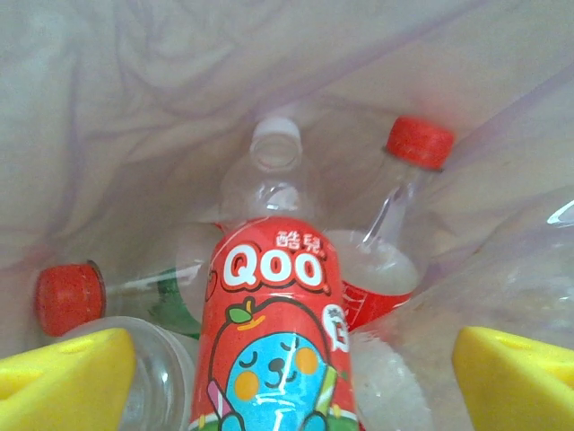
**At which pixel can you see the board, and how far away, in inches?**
Not in frame

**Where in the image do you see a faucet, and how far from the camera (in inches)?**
Not in view

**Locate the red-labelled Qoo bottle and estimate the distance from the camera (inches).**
[273, 332], 4.8 inches

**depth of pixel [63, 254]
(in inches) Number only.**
6.4

